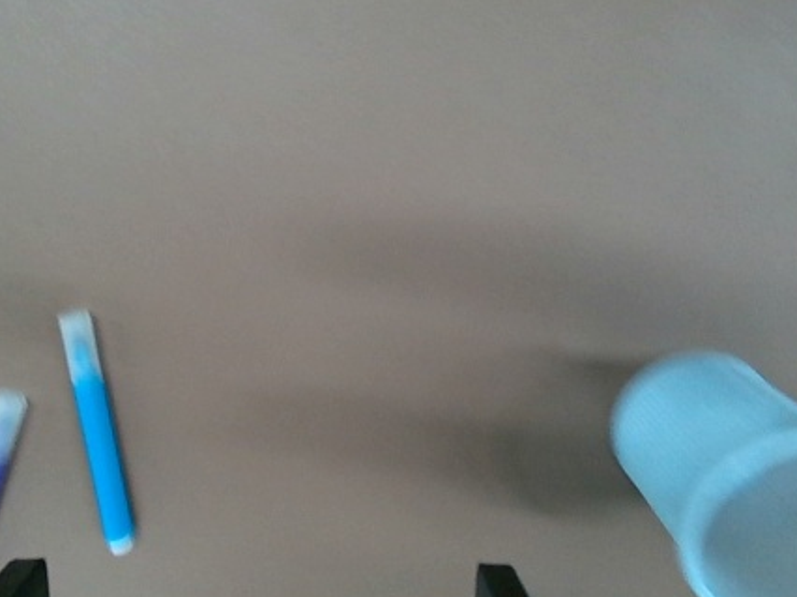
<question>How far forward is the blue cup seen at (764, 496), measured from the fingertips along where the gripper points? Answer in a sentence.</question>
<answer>The approach depth from the fingertips to the blue cup seen at (764, 496) is about 18.0 centimetres.</answer>
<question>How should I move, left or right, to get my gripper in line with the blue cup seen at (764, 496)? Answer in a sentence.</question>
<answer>Measured against the claw, the blue cup seen at (764, 496) lies right.</answer>
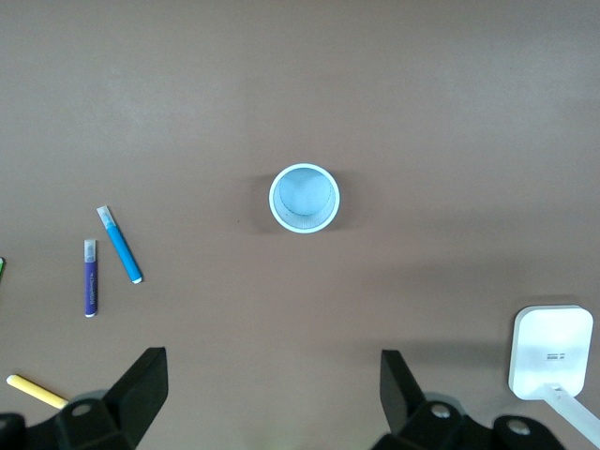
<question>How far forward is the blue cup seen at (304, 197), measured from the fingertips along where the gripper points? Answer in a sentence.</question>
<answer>The approach depth from the fingertips to the blue cup seen at (304, 197) is about 40.0 centimetres.</answer>
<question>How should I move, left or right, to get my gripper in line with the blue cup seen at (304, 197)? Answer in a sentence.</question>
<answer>Measured against the claw, the blue cup seen at (304, 197) lies right.</answer>
